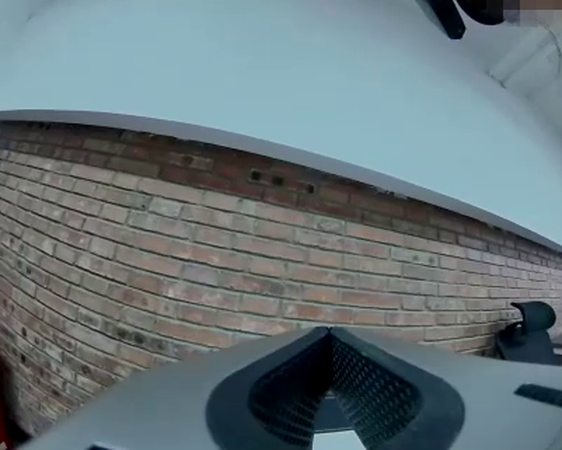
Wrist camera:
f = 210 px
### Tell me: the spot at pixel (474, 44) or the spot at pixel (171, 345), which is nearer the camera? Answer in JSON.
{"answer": "spot at pixel (171, 345)"}

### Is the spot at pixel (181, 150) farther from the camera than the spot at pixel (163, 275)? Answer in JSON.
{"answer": true}

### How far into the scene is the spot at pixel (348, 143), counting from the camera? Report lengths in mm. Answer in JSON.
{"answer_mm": 667}

